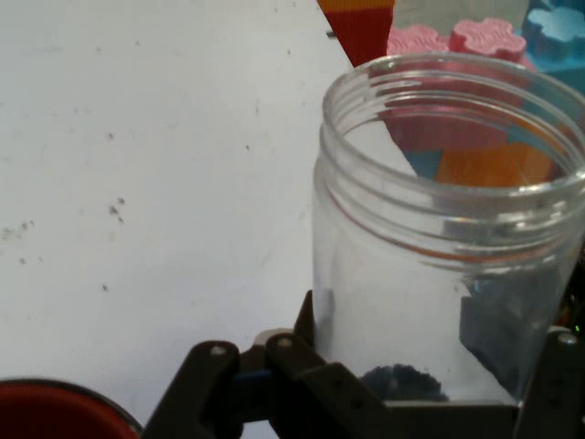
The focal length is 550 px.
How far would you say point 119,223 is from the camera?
407 mm

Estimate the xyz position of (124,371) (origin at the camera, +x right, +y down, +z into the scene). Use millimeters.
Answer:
(-98, 89, 326)

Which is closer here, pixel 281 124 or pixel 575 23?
pixel 281 124

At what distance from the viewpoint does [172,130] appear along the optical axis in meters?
0.48

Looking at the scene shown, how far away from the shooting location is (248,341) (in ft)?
1.11

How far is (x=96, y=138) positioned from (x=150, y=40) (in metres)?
0.17

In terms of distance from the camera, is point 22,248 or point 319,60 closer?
point 22,248

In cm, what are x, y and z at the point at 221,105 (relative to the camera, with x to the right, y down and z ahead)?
(-6.5, -10.6, 51.1)

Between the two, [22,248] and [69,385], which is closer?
[69,385]

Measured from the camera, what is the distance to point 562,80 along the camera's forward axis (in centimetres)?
104.0

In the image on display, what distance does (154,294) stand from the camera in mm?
363

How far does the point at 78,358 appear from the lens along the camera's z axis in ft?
1.09

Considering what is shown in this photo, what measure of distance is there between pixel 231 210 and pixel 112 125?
153mm

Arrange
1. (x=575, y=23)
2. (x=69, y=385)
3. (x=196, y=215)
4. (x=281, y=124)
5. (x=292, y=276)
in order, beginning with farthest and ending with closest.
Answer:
(x=575, y=23), (x=281, y=124), (x=196, y=215), (x=292, y=276), (x=69, y=385)

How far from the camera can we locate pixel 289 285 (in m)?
0.37

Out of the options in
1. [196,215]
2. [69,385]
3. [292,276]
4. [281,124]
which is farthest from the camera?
[281,124]

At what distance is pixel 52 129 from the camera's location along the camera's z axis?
1.587 ft

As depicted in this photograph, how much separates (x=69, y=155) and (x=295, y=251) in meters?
0.21

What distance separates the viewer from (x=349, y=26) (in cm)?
84.4

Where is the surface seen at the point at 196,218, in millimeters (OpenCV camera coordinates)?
(-71, -1, 411)

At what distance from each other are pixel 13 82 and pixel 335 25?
1.552 feet

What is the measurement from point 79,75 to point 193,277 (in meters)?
0.28

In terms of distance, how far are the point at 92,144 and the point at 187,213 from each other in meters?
0.12
